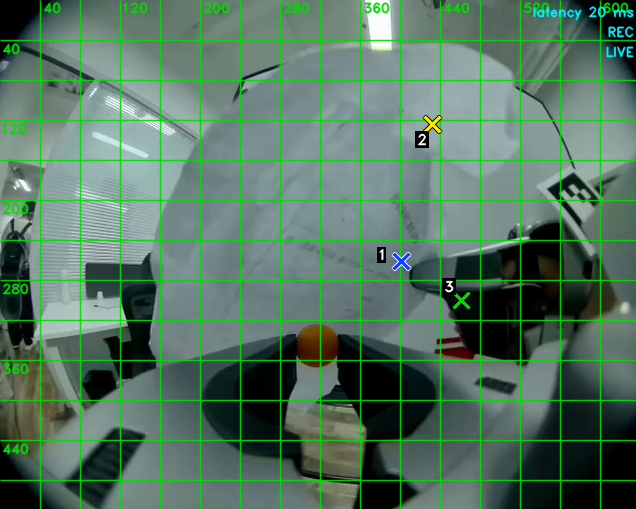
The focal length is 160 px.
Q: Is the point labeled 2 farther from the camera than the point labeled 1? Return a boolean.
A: true
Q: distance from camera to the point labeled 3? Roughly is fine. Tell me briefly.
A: Looks like 11 cm.
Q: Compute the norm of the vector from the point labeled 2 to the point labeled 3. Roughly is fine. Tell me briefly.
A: About 36 cm apart.
